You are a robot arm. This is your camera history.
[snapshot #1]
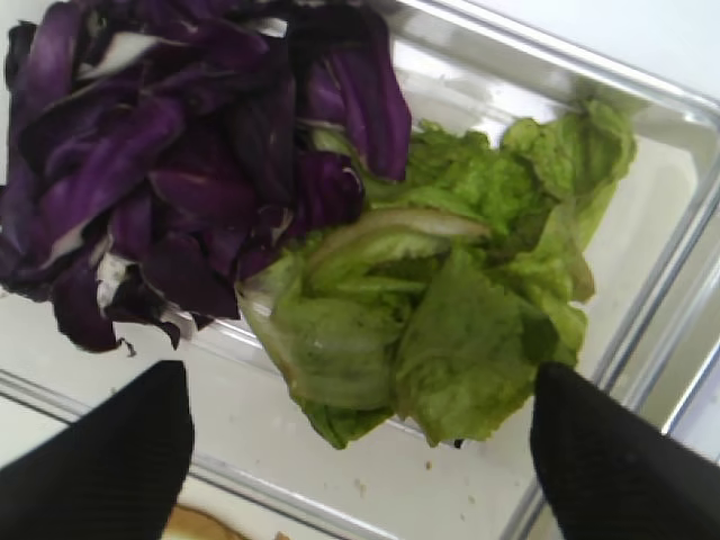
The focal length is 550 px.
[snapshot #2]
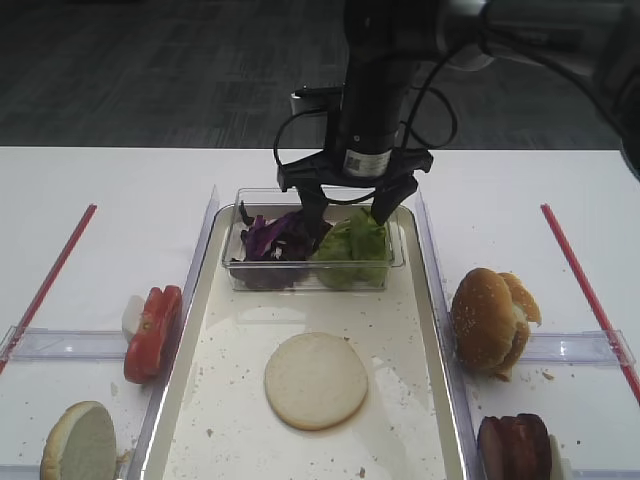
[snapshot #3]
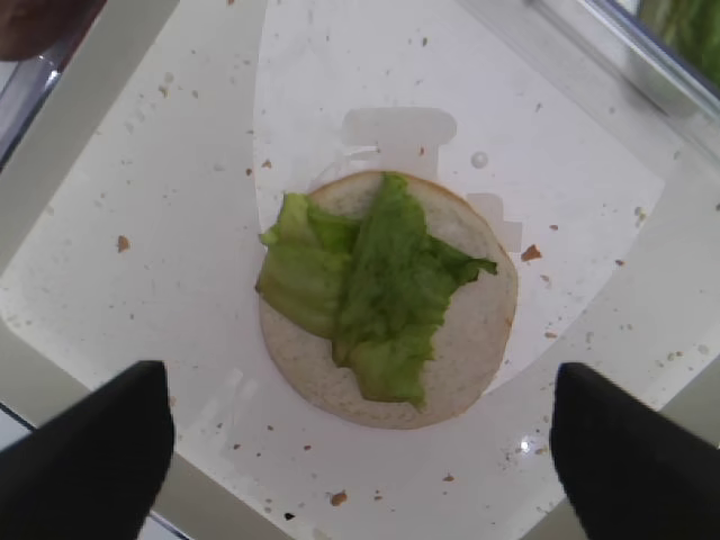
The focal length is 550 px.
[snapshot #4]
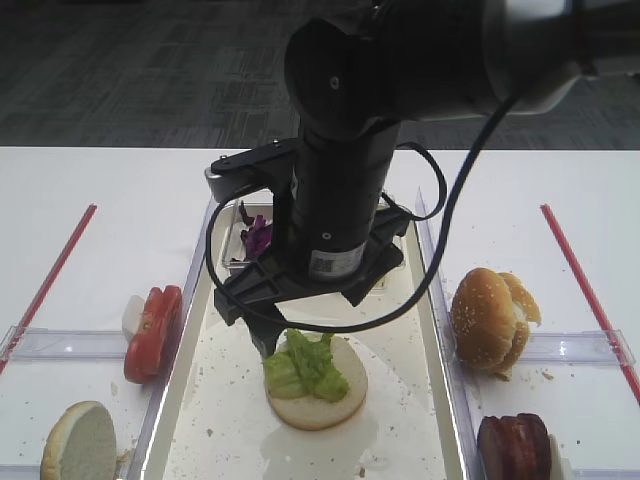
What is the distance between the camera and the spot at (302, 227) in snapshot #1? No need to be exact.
The camera is 16 cm from the spot at (302, 227) in snapshot #1.

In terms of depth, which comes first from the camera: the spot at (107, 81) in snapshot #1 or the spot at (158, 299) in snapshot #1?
The spot at (107, 81) in snapshot #1 is nearer the lens.

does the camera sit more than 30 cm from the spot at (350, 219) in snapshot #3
no

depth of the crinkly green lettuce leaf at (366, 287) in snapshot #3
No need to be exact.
Somewhere near 18 cm.

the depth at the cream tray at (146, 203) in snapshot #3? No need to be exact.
That's 21 cm.

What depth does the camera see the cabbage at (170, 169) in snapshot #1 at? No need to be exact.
Roughly 14 cm from the viewpoint.

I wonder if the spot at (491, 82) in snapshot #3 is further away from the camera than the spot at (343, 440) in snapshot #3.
no

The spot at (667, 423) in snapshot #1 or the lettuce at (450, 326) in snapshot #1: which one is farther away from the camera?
The spot at (667, 423) in snapshot #1, I'd say.

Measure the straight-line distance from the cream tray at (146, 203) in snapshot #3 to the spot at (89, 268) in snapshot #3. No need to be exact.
Best guess: 4 cm.

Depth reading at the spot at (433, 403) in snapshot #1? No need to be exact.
16 cm or so.

